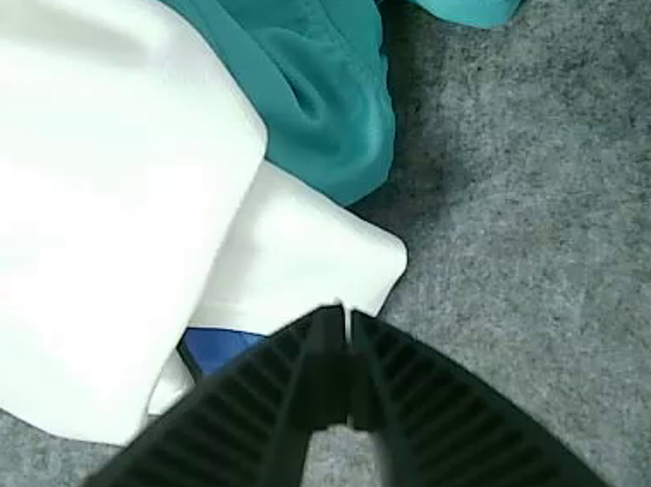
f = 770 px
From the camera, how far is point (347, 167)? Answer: Somewhere near 22.5 centimetres.
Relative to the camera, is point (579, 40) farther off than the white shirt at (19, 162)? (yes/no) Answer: yes
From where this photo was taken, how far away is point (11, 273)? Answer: It's about 19.5 centimetres away.
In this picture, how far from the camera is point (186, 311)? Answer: About 19.2 centimetres from the camera.
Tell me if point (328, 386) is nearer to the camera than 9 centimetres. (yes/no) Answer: no
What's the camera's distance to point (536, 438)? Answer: It's about 9.2 centimetres away.
